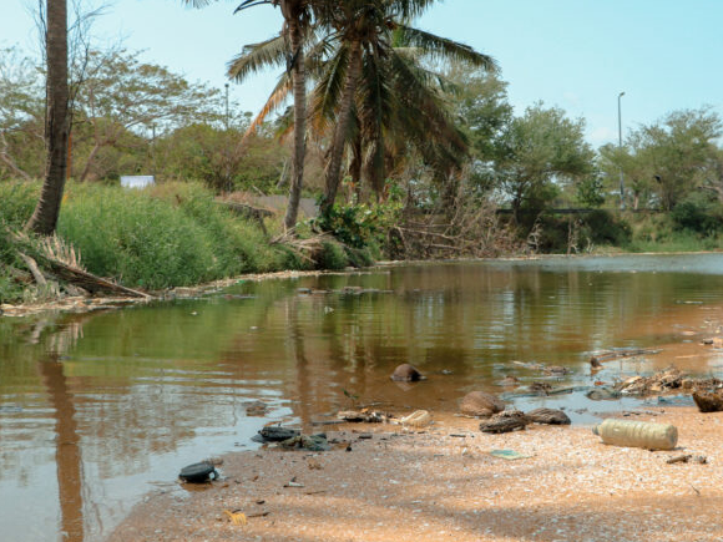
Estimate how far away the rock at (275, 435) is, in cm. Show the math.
Edges: (256, 434), (301, 433)
True size ≈ 25.8 cm
Size in pixels = √((301 - 256)² + (434 - 433)²) = 45 px
Focal length ≈ 760 px
Depth = focal length × true size / size in pixels = 760 × 25.8 / 45 = 435.7 cm
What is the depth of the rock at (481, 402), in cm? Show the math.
Edges: (459, 404), (504, 404)
True size ≈ 31.0 cm
Size in pixels = 504 - 459 = 45 px
Depth = focal length × true size / size in pixels = 760 × 31.0 / 45 = 523.6 cm
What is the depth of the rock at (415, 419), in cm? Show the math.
Edges: (400, 419), (432, 419)
True size ≈ 21.1 cm
Size in pixels = 432 - 400 = 32 px
Depth = focal length × true size / size in pixels = 760 × 21.1 / 32 = 501.1 cm
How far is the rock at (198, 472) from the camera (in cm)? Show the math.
Edges: (178, 478), (217, 470)
True size ≈ 18.7 cm
Size in pixels = √((217 - 178)² + (478 - 470)²) = 40 px
Depth = focal length × true size / size in pixels = 760 × 18.7 / 40 = 355.3 cm
